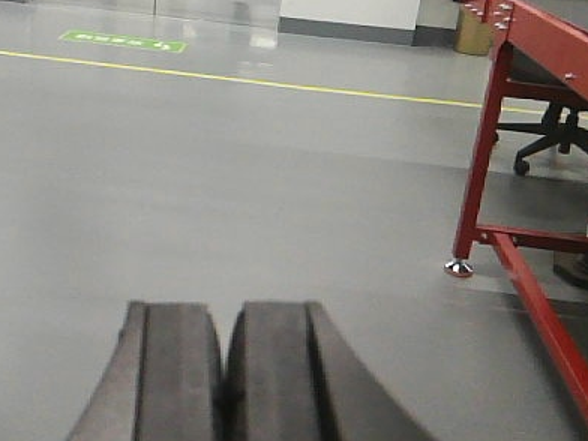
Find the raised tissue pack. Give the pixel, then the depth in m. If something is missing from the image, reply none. none
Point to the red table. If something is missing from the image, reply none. (585, 59)
